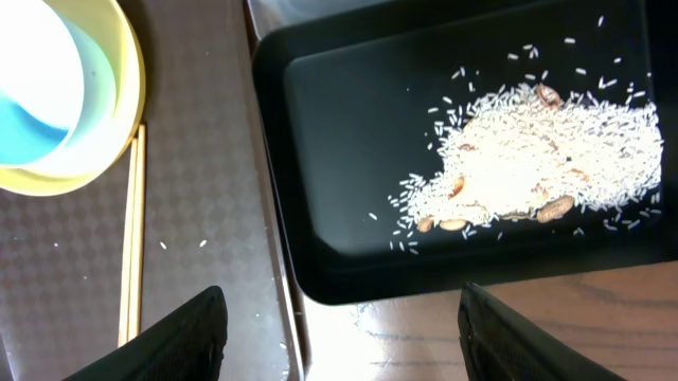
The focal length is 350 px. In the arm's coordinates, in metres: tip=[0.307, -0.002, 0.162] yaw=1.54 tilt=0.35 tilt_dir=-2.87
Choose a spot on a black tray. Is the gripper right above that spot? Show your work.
Black tray: at (354, 69)
Going straight down, the gripper lands at: (360, 214)
Offset right in the image ≈ -0.006 m
Offset up in the image ≈ 0.108 m
Image right, in the arm's axes = (cos(yaw), sin(yaw)) = (cos(1.54), sin(1.54)) = (0.031, 1.000)
Image up, in the arm's axes = (-sin(yaw), cos(yaw)) = (-1.000, 0.031)
Move = offset right × image right + offset up × image up = -0.006 × (0.031, 1.000) + 0.108 × (-1.000, 0.031) = (-0.108, -0.003) m
Goal = tip + move = (0.307, -0.002) + (-0.108, -0.003) = (0.199, -0.005) m
Distance to move = √((-0.108)² + (-0.003)²) = 0.108 m
Lined up (within 0.02 m)? 0.108 ≥ 0.02, so no
